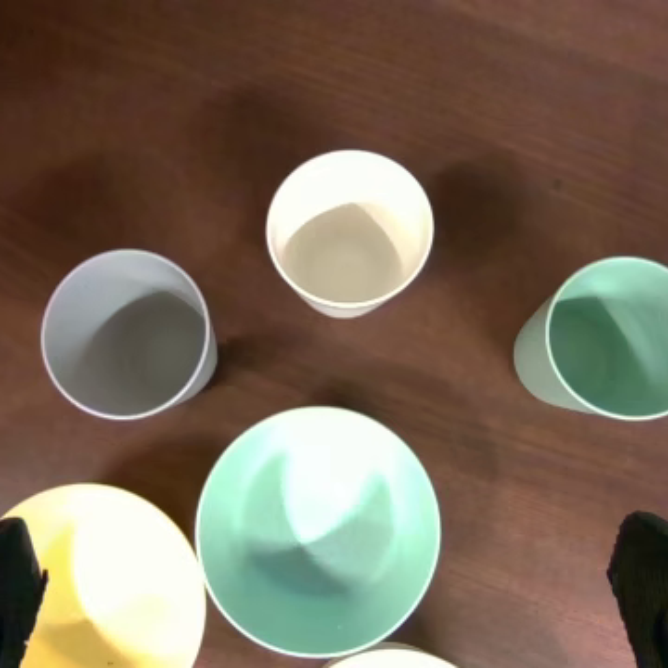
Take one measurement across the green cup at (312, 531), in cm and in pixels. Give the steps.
Real span ≈ 12.1 cm
Endpoints: (195, 531), (438, 531)
Span in the image = 438 − 195 = 243 px
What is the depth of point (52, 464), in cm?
34.6
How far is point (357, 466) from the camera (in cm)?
34.2
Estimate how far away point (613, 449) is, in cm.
34.9
